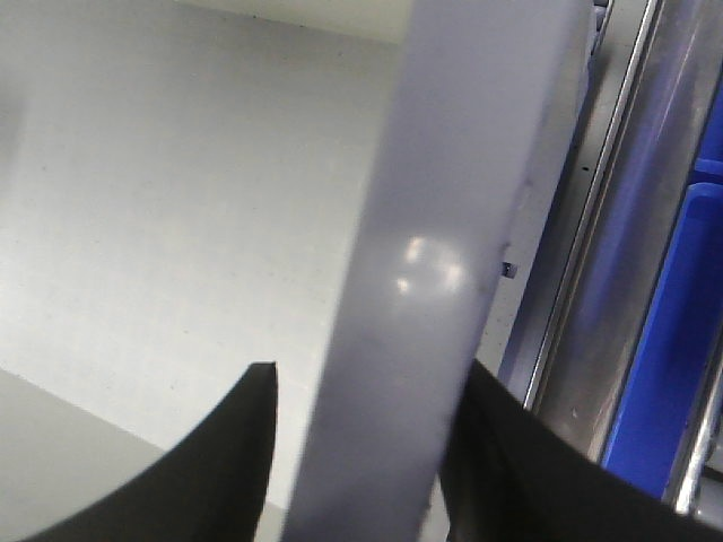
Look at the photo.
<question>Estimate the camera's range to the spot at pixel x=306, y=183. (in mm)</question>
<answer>The spot at pixel x=306, y=183 sits about 294 millimeters away.</answer>
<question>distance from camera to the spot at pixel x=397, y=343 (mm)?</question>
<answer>It's 72 millimeters away.</answer>
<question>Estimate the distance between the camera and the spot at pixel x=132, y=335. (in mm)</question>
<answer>Roughly 333 millimeters.</answer>
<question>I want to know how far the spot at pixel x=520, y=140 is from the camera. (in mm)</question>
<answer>Depth: 65 millimeters.</answer>
